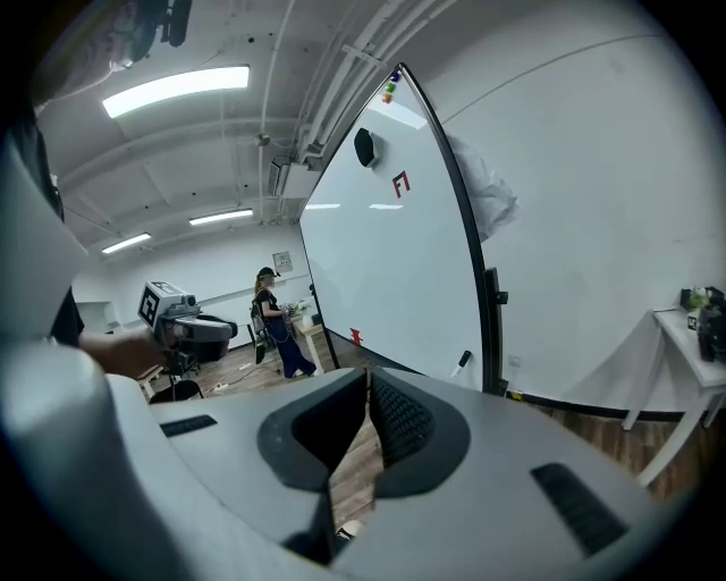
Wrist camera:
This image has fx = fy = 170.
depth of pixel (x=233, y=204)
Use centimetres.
304.5
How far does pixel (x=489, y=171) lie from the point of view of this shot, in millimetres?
248
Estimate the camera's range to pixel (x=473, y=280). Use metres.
0.314
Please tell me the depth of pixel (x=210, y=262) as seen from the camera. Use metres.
3.507
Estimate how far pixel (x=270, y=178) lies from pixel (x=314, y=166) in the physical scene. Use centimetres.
85.6
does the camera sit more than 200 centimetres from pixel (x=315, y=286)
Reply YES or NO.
NO
